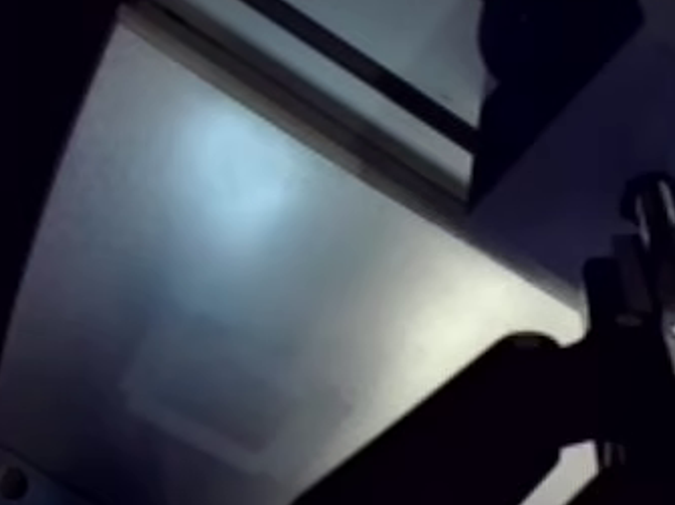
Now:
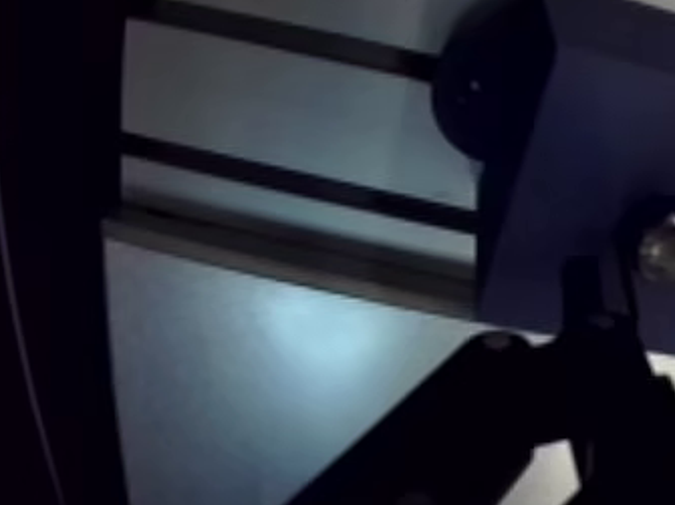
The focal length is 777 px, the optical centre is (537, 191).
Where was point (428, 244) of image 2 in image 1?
[414, 138]
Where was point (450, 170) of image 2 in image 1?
[465, 80]
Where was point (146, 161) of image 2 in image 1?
out of view
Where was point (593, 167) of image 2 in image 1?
[624, 129]
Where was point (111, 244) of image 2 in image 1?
[122, 31]
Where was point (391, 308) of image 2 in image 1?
[358, 182]
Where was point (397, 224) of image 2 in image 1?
[394, 109]
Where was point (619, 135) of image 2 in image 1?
[657, 111]
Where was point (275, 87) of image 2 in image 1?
out of view
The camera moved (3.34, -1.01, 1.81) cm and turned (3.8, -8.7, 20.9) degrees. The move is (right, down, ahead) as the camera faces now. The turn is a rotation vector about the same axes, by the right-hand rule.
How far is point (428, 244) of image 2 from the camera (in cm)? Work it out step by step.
Match in image 1: (414, 138)
Lens distortion: small
Without the rotation = (414, 138) rotated by (-3.8, 8.7, -20.9) degrees = (529, 214)
Disparity in x = 529 - 428 = 101 px
Pixels from centre = 529 - 537 = -8 px
Depth = (focal length * move right - pixels from centre * move ahead) / disparity = (777 * 3.34 - (-8) * 1.81) / 101 = (2595.18 - (-14.48)) / 101 = 2609.66 / 101 = 25.8 cm
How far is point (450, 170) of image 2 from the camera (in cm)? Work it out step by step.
Match in image 1: (465, 80)
Lens distortion: small
Without the rotation = (465, 80) rotated by (-3.8, 8.7, -20.9) degrees = (556, 143)
Disparity in x = 556 - 450 = 106 px
Pixels from centre = 556 - 537 = 19 px
Depth = (focal length * move right - pixels from centre * move ahead) / disparity = (777 * 3.34 - 19 * 1.81) / 106 = (2595.18 - 34.39) / 106 = 2560.79 / 106 = 24.2 cm
